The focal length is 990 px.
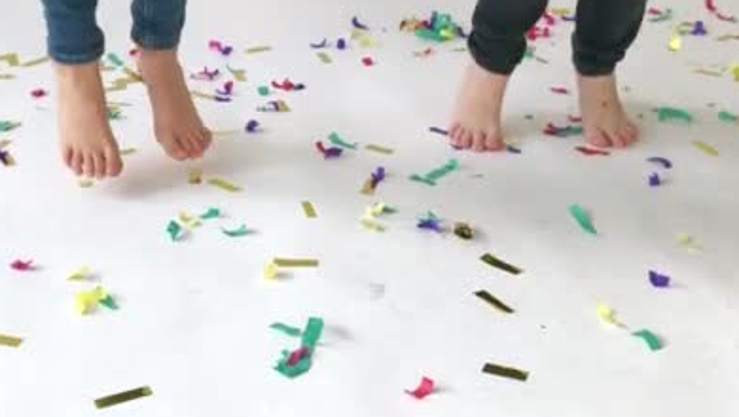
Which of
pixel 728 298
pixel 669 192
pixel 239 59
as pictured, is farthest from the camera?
pixel 239 59

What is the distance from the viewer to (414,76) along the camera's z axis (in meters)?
1.49

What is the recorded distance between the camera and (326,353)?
85cm

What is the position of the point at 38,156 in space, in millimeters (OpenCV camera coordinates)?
(-392, -62, 1166)

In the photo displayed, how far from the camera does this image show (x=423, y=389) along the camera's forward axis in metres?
0.81

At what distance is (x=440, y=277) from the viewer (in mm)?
969

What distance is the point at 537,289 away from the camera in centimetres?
96

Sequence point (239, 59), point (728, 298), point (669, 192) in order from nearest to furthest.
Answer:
1. point (728, 298)
2. point (669, 192)
3. point (239, 59)

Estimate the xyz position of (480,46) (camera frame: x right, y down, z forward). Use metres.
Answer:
(0.14, -0.20, 1.27)

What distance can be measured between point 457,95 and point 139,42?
41 cm

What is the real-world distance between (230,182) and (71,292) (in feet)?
0.91

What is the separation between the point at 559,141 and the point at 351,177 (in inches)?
11.9

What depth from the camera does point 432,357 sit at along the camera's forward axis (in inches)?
33.5

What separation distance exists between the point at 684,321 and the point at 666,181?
315 millimetres

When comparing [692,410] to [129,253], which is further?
[129,253]

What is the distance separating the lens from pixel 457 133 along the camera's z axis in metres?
1.27

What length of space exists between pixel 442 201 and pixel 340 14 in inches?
29.5

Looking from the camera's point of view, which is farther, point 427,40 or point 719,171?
point 427,40

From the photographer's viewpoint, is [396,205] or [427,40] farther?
[427,40]

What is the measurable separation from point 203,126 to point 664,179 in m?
0.56

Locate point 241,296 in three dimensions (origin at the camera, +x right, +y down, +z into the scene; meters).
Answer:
(-0.12, 0.08, 0.92)

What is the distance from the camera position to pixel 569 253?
3.37ft

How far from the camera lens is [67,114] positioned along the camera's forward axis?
43.2 inches
